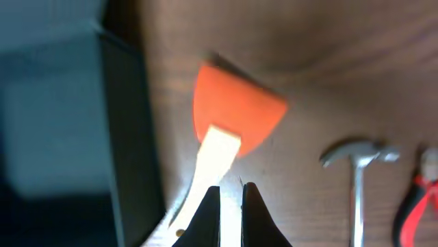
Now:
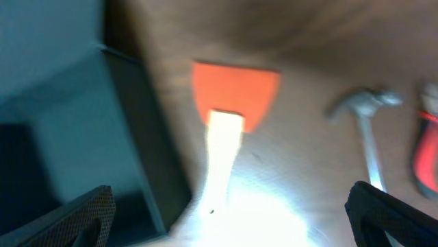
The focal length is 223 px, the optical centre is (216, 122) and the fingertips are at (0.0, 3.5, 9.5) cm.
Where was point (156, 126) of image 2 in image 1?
[144, 129]
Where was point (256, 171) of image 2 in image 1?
[238, 199]
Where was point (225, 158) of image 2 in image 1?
[210, 178]
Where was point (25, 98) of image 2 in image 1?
[0, 63]
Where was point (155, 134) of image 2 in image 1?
[142, 138]
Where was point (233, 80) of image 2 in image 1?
[239, 97]
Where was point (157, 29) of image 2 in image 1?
[167, 23]
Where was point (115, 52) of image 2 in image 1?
[113, 38]
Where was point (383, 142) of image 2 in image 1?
[371, 195]
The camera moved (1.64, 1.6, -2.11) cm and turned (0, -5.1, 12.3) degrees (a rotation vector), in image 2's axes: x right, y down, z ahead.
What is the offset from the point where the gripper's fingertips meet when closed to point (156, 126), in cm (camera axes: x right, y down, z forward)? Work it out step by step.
Same point in image 1: (144, 129)
Lens distortion: small
Without the rotation = (144, 129) rotated by (0, 5.1, -12.3) degrees = (168, 142)
Disparity in y = 142 - 126 = 16 px
Pixels from centre = 142 - 122 = 20 px
Depth = (focal length * move down - pixels from centre * move ahead) / disparity = (223 * 1.6 - 20 * (-2.11)) / 16 = (356.8 - (-42.2)) / 16 = 399 / 16 = 24.9 cm
Right of the camera = (x - centre x) * depth / focal length = (156 - 216) * 24.9 / 223 = -6.7 cm
Down from the camera = (y - centre y) * depth / focal length = (126 - 122) * 24.9 / 223 = 0.4 cm
From the fingertips = (right, down, depth) - fingertips = (-6.7, 0.4, 24.9) - (0.0, 3.5, 9.5) = (-6.7, -3.1, 15.4) cm
Between the fingers? no
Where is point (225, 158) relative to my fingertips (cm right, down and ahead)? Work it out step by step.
Same point in image 1: (210, 178)
Lens distortion: small
Without the rotation = (210, 178) rotated by (0, 5.1, -12.3) degrees = (242, 176)
Disparity in y = 176 - 158 = 18 px
Pixels from centre = 176 - 122 = 54 px
Depth = (focal length * move down - pixels from centre * move ahead) / disparity = (223 * 1.6 - 54 * (-2.11)) / 18 = (356.8 - (-113.94)) / 18 = 470.74 / 18 = 26.2 cm
Right of the camera ~ 0.9 cm
Down from the camera ~ 4.2 cm
From the fingertips = (right, down, depth) - fingertips = (0.9, 4.2, 26.2) - (0.0, 3.5, 9.5) = (0.9, 0.7, 16.7) cm
Between the fingers? no
